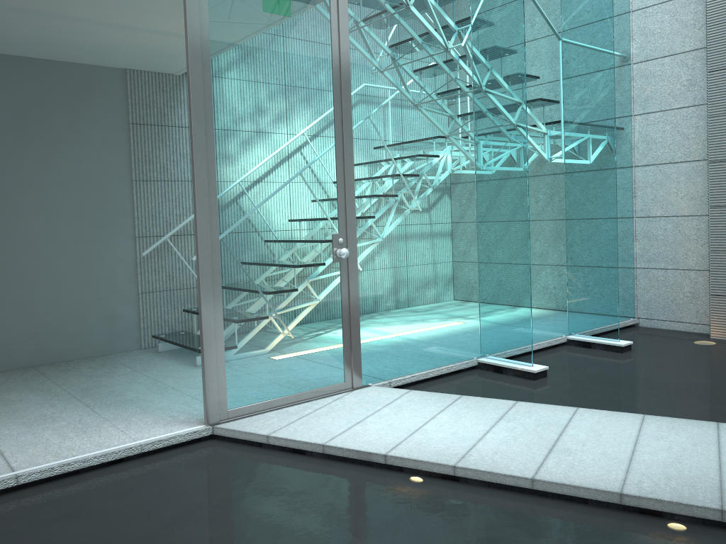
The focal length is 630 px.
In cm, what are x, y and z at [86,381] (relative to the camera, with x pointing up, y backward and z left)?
(-76, -362, 160)

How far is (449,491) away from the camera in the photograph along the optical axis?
2.12 meters

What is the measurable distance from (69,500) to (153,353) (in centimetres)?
223

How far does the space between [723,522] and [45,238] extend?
3985 mm

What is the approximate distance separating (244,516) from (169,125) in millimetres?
3337

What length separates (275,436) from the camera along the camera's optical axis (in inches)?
101

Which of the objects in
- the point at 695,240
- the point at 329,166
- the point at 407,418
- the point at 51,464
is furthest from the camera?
the point at 695,240

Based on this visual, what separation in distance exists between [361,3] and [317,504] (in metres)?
2.42

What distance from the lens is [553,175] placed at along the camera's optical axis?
4312 millimetres

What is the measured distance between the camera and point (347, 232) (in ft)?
10.5

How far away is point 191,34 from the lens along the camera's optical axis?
266 centimetres

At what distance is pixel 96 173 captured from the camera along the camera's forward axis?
14.2ft

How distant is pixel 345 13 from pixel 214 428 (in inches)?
82.3

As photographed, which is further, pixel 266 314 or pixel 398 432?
pixel 266 314

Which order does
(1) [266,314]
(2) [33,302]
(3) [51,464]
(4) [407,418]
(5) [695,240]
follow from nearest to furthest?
(3) [51,464] → (4) [407,418] → (1) [266,314] → (2) [33,302] → (5) [695,240]

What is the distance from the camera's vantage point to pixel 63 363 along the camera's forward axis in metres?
4.13

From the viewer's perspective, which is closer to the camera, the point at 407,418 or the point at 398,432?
the point at 398,432

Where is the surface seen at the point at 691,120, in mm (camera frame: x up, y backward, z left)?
(959, -4627, -2420)

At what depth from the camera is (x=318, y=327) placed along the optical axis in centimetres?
310

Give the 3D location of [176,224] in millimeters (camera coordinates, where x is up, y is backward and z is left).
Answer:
(189, -4682, 1387)

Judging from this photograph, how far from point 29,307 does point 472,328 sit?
284 centimetres

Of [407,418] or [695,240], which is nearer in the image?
[407,418]

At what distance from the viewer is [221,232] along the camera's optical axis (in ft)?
9.07
